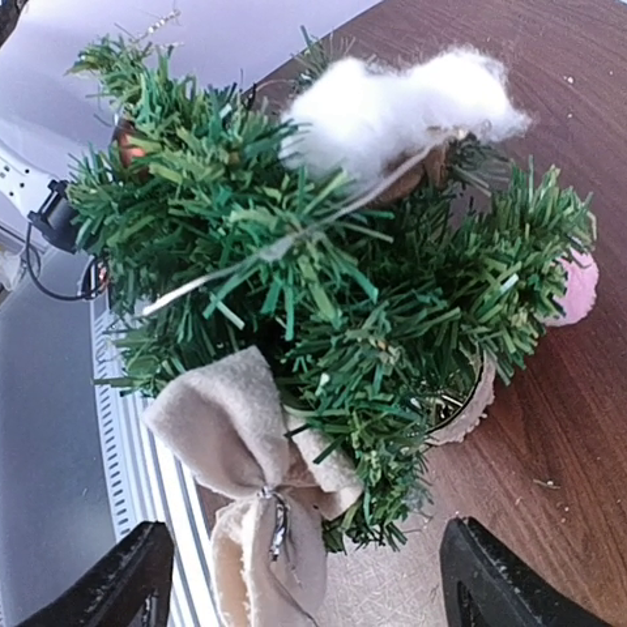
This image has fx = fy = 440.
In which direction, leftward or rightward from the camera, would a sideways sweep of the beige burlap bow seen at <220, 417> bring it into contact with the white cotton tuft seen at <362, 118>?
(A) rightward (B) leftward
A

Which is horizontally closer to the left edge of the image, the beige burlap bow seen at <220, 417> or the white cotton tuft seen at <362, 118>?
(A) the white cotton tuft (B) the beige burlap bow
B

